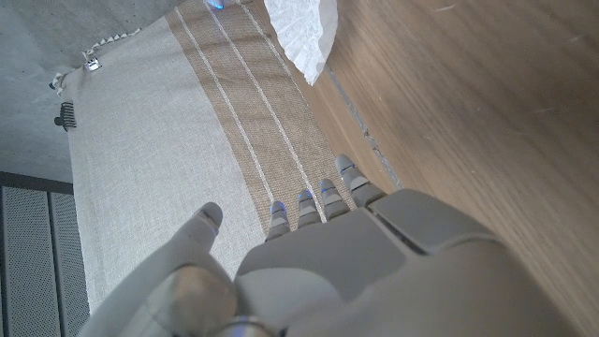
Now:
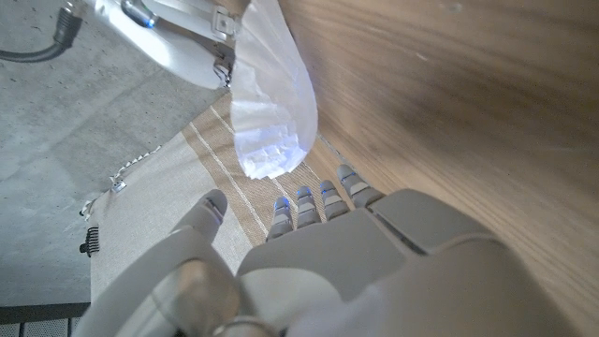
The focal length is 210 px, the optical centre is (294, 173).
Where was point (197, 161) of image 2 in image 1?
[182, 55]
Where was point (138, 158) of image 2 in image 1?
[115, 37]
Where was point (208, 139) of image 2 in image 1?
[195, 31]
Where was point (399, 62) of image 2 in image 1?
out of view
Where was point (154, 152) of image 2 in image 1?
[133, 34]
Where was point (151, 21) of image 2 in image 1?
out of view
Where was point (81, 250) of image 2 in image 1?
[57, 123]
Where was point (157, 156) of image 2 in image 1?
[137, 40]
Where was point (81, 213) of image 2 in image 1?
[52, 86]
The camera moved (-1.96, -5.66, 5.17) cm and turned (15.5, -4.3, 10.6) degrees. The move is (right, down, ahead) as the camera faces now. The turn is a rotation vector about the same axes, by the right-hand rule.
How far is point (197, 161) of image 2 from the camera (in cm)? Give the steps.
In image 1: (182, 55)
Lens distortion: small, but non-square pixels can throw off triangulation
Depth ≈ 80.9 cm
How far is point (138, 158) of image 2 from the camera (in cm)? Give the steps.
In image 1: (115, 37)
Lens distortion: small, but non-square pixels can throw off triangulation
Depth ≈ 91.9 cm
